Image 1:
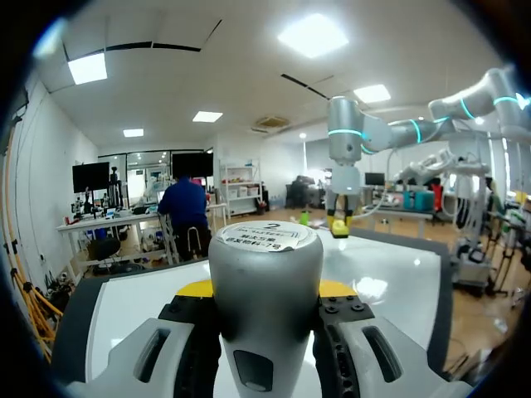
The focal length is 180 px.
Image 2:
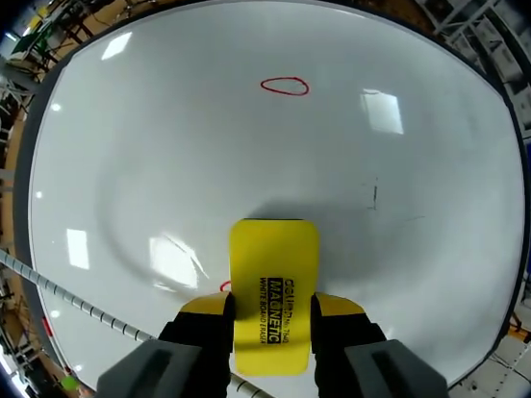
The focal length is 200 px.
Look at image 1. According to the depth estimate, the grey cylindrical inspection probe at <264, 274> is 0.07 m from the camera.
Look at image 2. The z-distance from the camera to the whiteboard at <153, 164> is 0.14 m.
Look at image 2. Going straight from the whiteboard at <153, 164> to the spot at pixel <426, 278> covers 0.26 m.
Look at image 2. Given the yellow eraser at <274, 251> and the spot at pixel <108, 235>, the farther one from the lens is the spot at pixel <108, 235>.
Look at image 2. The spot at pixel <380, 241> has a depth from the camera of 0.14 m.
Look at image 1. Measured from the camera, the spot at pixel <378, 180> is 4.18 m away.
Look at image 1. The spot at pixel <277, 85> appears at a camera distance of 2.45 m.
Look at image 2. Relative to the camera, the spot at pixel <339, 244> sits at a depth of 0.14 m.
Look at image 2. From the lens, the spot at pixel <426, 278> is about 0.13 m away.
